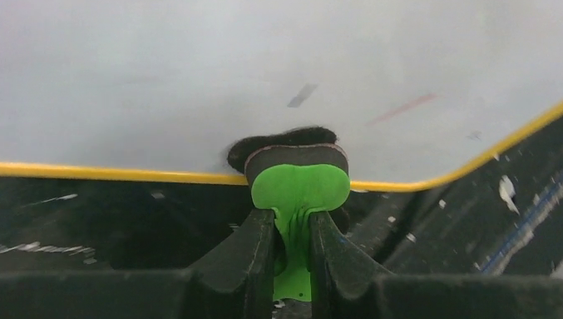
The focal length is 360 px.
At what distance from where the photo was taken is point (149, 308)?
32 millimetres

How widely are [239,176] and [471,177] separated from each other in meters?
0.14

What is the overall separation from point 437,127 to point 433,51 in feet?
0.13

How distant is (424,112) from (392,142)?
0.062ft

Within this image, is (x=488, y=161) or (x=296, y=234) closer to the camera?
(x=296, y=234)

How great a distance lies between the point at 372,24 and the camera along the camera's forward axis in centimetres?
8.9

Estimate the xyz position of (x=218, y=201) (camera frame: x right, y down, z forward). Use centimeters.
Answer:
(-2.6, 1.8, 15.1)

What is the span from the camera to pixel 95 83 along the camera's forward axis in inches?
3.80

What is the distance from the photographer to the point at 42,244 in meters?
0.13

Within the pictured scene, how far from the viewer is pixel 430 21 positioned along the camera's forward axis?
0.09 m

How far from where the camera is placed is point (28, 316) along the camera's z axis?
32mm

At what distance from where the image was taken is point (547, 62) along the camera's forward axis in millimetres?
108

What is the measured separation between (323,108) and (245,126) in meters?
0.03

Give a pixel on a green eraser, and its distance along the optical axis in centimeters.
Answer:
(300, 186), 12.3 centimeters

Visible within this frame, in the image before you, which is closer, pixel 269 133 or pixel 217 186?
pixel 269 133

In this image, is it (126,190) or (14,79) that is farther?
(126,190)

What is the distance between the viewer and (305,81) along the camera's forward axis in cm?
10.3

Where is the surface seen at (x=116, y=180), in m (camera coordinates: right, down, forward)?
(-0.062, 0.008, 0.137)
